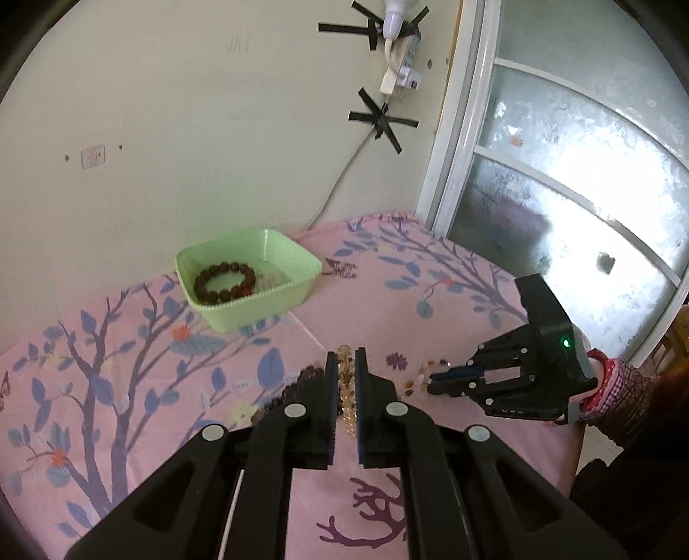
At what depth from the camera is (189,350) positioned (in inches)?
10.28

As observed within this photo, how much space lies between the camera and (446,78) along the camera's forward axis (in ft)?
1.659

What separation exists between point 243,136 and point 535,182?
2.152 ft

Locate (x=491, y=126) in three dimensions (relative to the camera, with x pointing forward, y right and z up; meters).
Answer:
(0.513, 0.384, 0.439)

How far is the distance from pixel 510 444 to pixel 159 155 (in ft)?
1.798

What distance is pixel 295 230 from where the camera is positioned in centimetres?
49.1

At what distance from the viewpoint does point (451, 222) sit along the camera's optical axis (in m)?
0.715

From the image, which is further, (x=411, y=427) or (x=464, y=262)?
(x=464, y=262)

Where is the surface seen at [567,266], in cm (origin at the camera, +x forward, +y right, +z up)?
(50.9, 58.3, 7.0)

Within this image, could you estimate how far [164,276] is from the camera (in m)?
0.343

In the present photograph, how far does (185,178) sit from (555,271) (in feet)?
2.704

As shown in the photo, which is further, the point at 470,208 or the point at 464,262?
the point at 470,208

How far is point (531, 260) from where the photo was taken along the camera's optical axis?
1.916 feet

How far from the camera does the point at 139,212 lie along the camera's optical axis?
0.866 feet

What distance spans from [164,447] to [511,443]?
0.354 metres

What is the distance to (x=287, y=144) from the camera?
37.2 cm

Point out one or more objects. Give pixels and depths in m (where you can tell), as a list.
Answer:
- green tray (302, 276)
- amber bracelet (347, 390)
- brown bracelet (225, 283)
- multicoloured strand (424, 375)
- pink cloth (129, 388): 0.198 m

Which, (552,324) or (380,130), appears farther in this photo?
(380,130)
